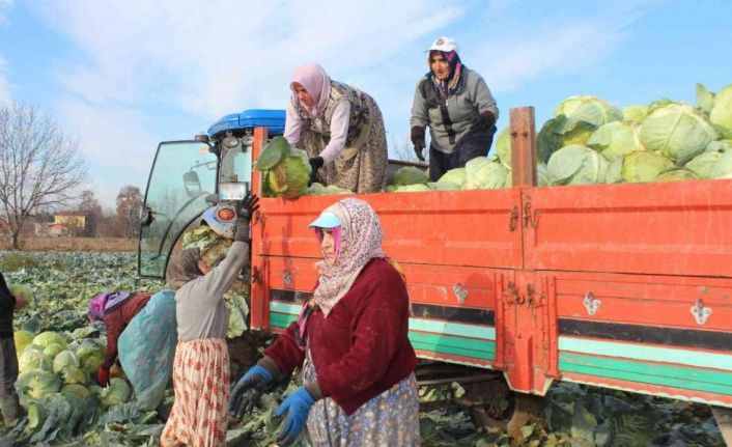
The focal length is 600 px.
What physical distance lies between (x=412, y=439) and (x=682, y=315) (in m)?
1.28

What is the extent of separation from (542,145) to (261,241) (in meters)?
2.13

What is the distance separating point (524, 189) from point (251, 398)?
5.55 feet

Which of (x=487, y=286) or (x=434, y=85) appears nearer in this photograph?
(x=487, y=286)

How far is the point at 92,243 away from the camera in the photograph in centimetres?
4359

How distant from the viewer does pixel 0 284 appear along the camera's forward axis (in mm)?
4789

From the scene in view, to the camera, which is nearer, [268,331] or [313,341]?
[313,341]

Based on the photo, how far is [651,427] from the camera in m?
4.02

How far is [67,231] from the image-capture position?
195ft

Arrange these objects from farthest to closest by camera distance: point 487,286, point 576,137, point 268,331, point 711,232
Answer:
point 268,331 → point 576,137 → point 487,286 → point 711,232

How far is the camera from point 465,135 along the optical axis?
5.12 m

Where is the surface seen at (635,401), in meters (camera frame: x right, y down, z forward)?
(2.11, 1.40, 4.69)

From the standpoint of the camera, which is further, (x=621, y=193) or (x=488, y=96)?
(x=488, y=96)

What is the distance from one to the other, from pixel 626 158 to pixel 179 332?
10.0 ft

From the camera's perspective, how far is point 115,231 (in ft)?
217

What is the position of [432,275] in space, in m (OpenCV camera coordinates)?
(0.39, 0.30, 3.45)

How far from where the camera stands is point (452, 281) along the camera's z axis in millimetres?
3357

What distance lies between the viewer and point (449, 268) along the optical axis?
11.1 feet

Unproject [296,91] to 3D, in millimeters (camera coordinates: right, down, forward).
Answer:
(-549, -1034, 4691)

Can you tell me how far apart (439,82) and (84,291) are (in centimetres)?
1074

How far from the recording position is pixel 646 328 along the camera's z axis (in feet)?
8.71

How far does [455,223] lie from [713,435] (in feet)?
8.51

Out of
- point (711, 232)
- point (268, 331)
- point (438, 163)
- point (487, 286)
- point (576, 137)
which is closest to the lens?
point (711, 232)
